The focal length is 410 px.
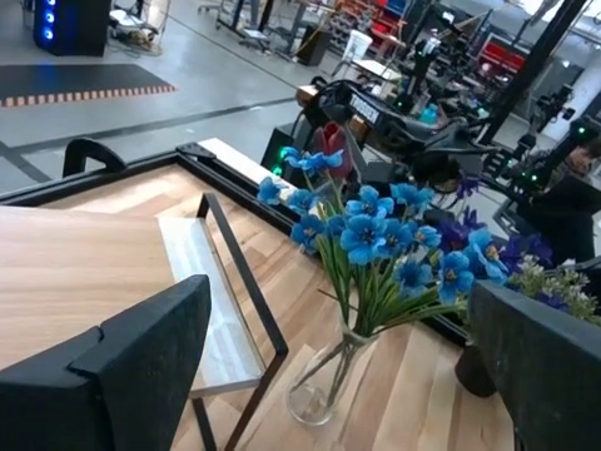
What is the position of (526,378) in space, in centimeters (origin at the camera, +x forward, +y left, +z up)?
(8.8, -5.0, -3.4)

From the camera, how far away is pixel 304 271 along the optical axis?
0.69m

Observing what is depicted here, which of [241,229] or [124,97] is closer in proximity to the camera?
[241,229]

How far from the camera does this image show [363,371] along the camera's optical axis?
554mm

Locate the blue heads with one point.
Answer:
[376, 232]

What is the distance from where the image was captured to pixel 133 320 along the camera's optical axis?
3.08 inches

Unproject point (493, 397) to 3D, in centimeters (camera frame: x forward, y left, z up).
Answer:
(61.3, -29.9, -26.6)

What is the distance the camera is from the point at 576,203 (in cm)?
277.9

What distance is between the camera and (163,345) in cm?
8.0

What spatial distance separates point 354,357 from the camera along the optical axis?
0.42m

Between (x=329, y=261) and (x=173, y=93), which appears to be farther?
(x=173, y=93)

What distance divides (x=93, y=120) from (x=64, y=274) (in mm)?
2522

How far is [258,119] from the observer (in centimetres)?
358.8

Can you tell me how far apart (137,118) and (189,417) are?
2669mm

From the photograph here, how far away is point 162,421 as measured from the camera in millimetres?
81

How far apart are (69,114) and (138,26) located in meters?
1.73

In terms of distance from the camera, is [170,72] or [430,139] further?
[170,72]

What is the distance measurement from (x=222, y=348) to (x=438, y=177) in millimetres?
381
